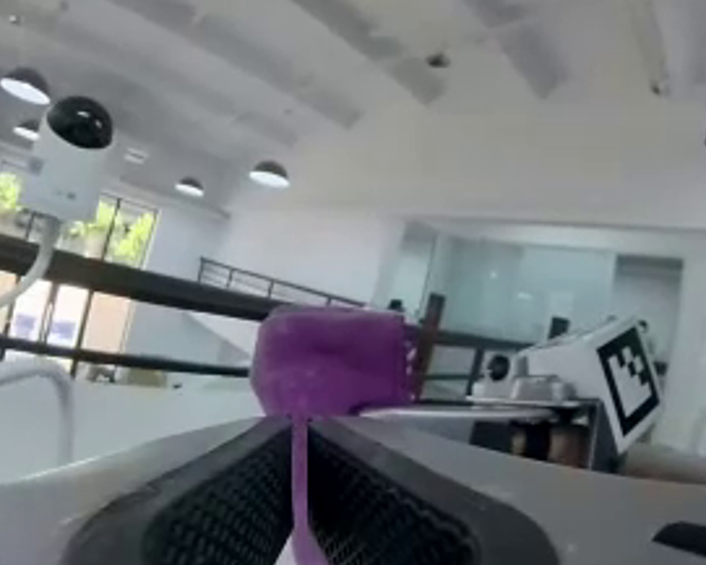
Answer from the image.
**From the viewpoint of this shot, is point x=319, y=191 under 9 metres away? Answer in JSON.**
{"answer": true}

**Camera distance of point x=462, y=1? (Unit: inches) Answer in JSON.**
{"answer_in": 108.3}

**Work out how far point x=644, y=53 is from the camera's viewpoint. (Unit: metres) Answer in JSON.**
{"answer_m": 2.595}

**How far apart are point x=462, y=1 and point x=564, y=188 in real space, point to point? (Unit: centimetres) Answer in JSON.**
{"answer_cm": 219.8}

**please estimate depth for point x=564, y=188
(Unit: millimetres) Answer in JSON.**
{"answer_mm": 3922}

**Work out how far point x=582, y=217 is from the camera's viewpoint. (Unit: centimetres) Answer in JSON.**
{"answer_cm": 375.2}

